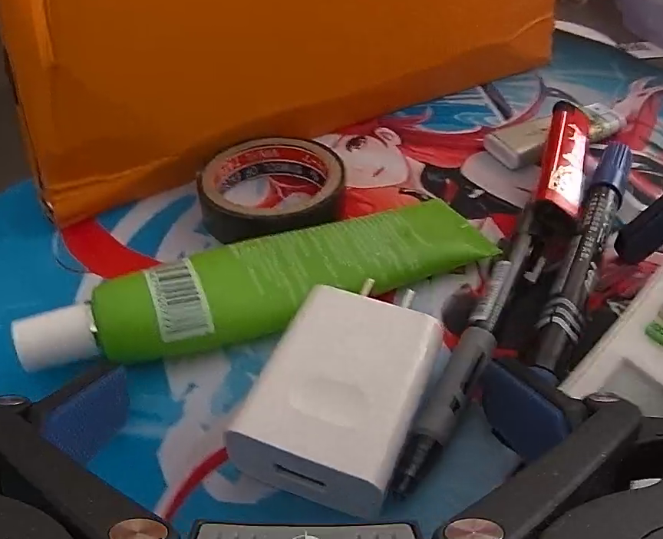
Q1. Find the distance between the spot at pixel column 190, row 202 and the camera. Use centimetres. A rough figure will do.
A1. 22 cm

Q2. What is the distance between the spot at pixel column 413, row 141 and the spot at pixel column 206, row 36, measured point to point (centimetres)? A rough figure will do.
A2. 11 cm

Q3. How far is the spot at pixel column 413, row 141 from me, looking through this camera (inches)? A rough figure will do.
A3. 10 in

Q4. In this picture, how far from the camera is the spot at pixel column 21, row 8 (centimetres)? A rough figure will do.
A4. 15 cm

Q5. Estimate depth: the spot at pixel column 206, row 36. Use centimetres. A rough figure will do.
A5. 19 cm

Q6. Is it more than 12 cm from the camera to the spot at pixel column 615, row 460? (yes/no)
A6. no

